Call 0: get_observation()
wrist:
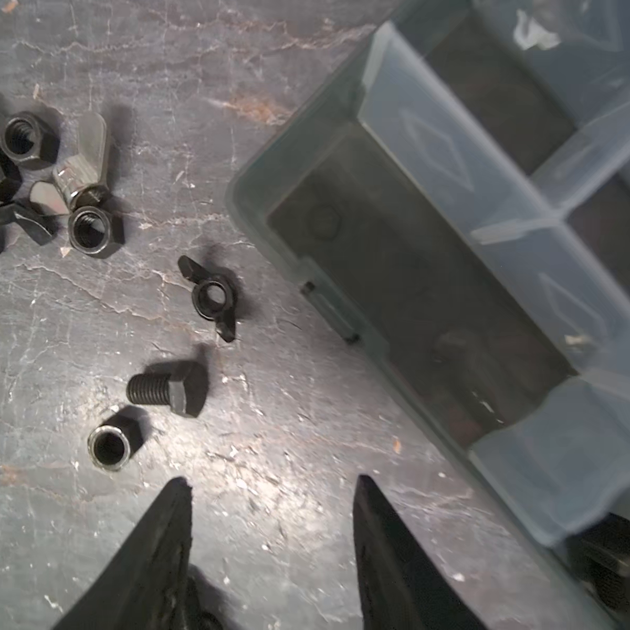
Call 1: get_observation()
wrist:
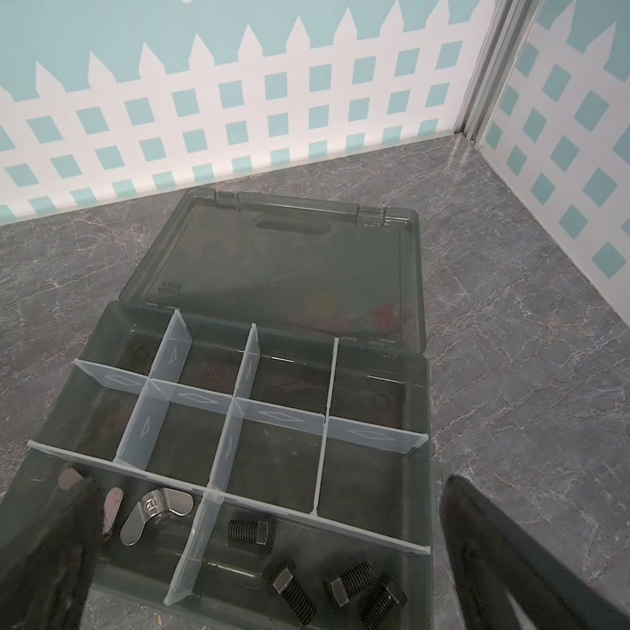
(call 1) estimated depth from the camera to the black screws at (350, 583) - 24.2 cm.
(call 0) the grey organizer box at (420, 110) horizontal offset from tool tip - 4.6 cm right.
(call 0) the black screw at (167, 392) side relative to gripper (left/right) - Left.
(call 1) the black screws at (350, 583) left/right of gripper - Right.
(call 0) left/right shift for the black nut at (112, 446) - 7.9 cm left.
